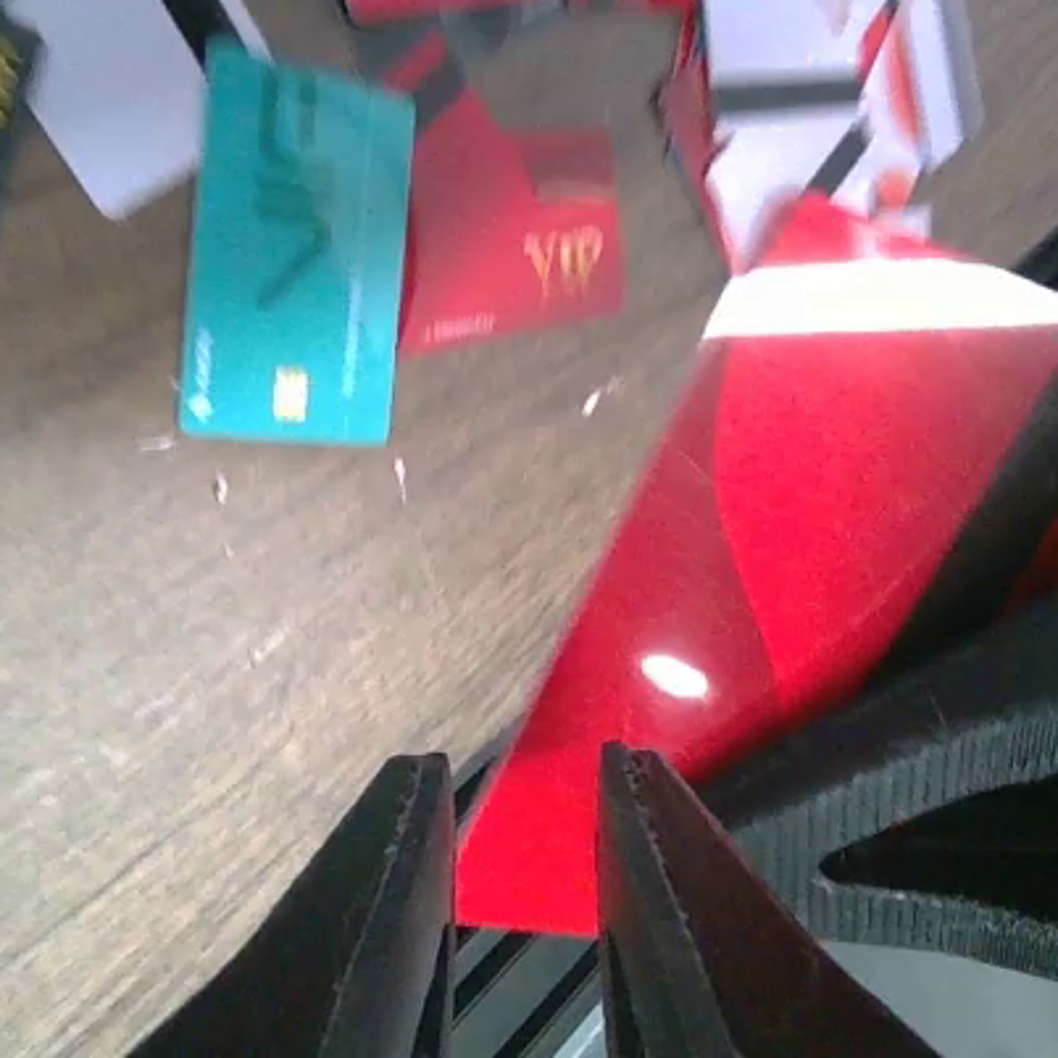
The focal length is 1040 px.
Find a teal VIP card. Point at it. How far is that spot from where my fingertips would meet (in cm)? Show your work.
Where the fingertips would meet: pixel (527, 811), depth: about 9.5 cm
Teal VIP card: pixel (296, 261), depth: about 23.9 cm
Forward = object depth - fingertip depth = 23.9 - 9.5 = 14.4 cm
Right of the fingertips: about -5.3 cm
Down from the fingertips: about -7.5 cm
Straight-line distance = sqrt(forward^2 + right^2 + down^2) = sqrt(14.4^2 + (-5.3)^2 + (-7.5)^2) = 17.1 cm
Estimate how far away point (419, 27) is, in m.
0.258
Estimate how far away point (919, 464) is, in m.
0.101
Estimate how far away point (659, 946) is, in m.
0.062
